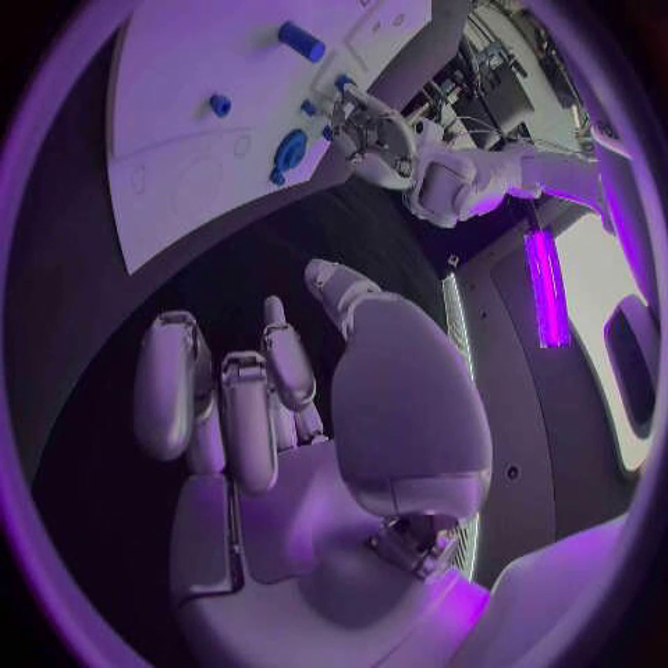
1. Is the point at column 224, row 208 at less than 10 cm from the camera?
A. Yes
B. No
B
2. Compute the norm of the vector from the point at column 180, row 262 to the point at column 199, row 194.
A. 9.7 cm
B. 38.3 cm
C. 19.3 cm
A
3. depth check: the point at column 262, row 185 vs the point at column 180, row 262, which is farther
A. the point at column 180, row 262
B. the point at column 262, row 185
B
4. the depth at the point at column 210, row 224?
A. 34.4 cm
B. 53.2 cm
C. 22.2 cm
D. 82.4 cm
C
